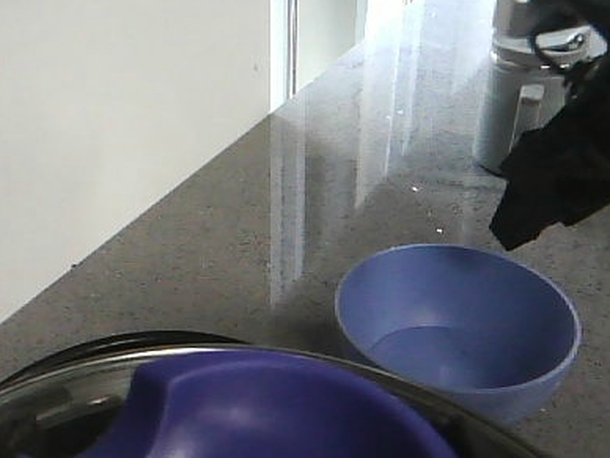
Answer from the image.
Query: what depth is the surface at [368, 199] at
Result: ~74.1 centimeters
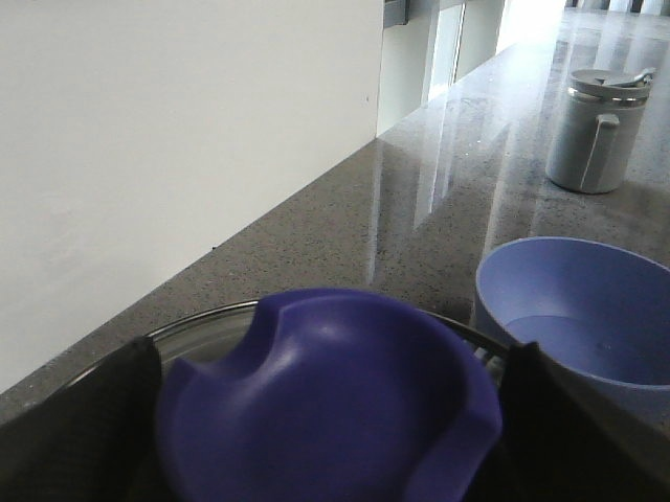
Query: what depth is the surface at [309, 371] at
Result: ~11.2 centimeters
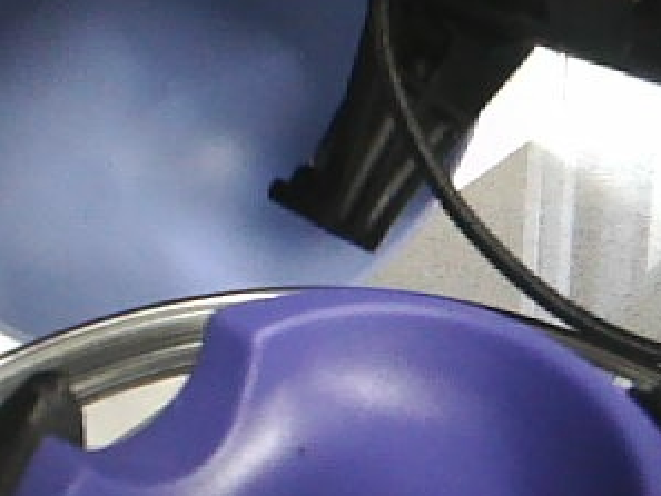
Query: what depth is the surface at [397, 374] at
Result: ~10.1 centimeters
